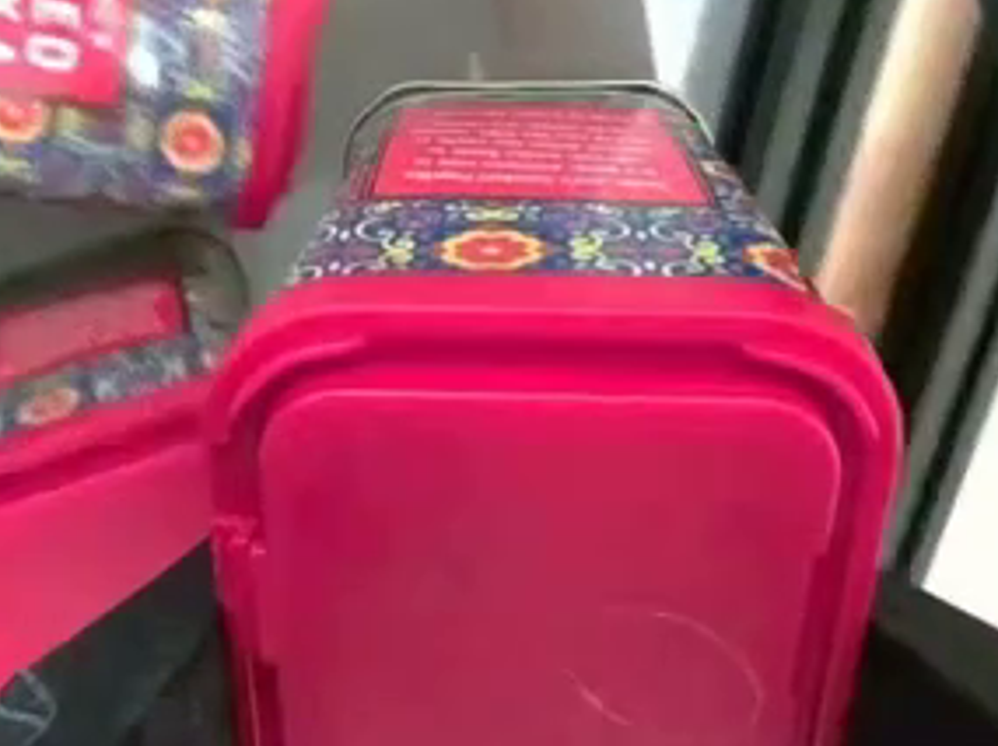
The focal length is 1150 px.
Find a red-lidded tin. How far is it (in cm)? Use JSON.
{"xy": [555, 415], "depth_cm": 7.3}
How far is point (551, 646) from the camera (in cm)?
8.1
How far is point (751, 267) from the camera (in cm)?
8.2
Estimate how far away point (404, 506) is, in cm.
7.6
